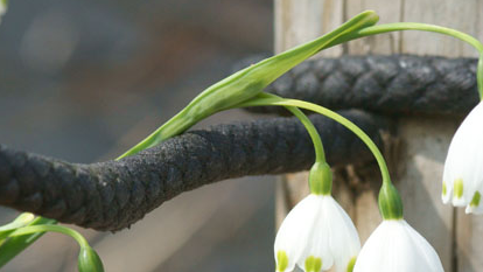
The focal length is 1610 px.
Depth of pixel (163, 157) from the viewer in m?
Around 0.246 metres
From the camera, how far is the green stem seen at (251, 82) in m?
Around 0.258 metres
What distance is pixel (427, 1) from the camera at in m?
Around 0.284 metres
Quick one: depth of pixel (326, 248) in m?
Around 0.253 metres
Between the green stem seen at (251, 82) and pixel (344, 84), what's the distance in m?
Around 0.031 metres
